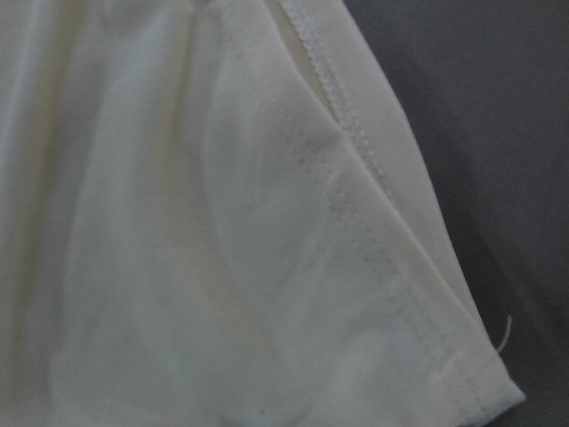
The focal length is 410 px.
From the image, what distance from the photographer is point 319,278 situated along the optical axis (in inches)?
5.49

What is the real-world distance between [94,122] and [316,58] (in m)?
0.081

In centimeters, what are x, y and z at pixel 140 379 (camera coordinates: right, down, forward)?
(-5.1, 5.9, 14.4)

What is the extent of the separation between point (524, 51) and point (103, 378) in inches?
7.42

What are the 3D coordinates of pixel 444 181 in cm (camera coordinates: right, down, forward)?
(5.6, -1.1, 14.5)

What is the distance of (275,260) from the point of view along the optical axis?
0.142 meters

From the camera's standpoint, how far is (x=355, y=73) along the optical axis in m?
0.145

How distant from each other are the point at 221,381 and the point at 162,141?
0.274ft

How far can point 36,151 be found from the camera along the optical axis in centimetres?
14.5

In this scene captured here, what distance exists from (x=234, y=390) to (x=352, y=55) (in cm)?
12.2

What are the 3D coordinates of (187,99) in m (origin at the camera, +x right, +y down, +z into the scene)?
(-0.034, -0.039, 0.142)

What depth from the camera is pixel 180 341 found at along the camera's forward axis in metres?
0.140

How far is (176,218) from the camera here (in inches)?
5.48

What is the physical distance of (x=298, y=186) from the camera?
0.454 ft

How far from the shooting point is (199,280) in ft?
0.456

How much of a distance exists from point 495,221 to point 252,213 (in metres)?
0.084

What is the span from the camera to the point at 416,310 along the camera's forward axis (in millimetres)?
134

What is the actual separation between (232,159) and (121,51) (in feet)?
0.179
